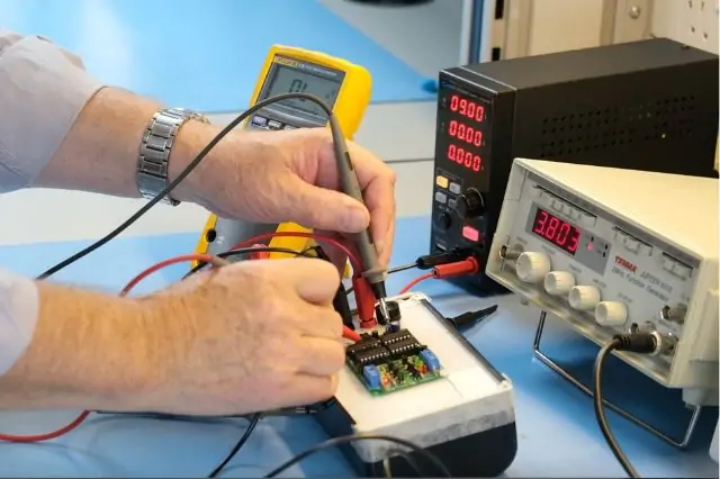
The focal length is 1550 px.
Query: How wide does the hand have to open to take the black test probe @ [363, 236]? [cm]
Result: 1.1 cm, roughly.
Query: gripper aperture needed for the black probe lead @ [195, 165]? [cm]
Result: Something like 0.5 cm.
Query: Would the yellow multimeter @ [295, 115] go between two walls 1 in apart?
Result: no
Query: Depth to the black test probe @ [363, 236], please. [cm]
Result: It's roughly 109.3 cm from the lens.
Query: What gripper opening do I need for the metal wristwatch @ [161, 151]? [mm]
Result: About 22 mm.
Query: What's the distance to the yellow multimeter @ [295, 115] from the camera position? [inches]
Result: That's 50.6 in.
